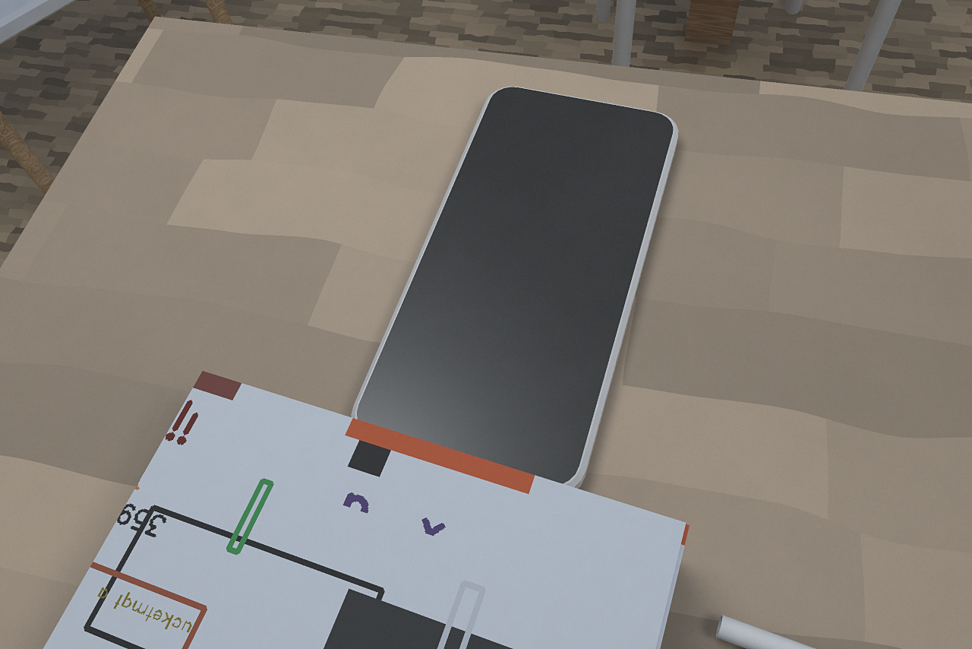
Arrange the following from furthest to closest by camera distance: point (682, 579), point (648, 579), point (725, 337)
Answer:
point (725, 337) > point (682, 579) > point (648, 579)

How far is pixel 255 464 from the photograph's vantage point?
0.212 m

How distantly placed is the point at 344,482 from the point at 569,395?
0.071 metres

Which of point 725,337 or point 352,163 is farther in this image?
point 352,163

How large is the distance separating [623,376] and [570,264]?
40 millimetres

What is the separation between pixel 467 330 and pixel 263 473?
0.251 ft

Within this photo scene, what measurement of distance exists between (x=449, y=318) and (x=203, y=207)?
0.351 ft

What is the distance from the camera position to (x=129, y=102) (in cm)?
32.7

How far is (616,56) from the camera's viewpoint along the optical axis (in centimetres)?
127.7

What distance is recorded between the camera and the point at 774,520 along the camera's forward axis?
0.226 meters

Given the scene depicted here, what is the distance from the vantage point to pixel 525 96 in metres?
0.302

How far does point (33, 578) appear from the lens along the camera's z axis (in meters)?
0.233

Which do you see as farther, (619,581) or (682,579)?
(682,579)

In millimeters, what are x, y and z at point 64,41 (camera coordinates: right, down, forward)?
(-911, -611, 1772)

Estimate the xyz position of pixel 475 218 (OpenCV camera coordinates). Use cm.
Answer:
(-0.3, -3.6, 27.5)

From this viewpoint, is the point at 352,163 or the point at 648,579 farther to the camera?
the point at 352,163

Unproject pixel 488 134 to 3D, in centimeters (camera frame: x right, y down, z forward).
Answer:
(0.1, -6.8, 29.3)

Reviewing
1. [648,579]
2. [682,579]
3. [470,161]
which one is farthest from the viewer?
[470,161]

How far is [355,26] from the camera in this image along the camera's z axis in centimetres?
172.8

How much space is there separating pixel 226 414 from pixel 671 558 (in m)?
0.120

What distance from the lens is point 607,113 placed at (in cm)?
29.4

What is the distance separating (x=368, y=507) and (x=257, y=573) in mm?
30

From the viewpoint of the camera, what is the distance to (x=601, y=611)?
188 mm
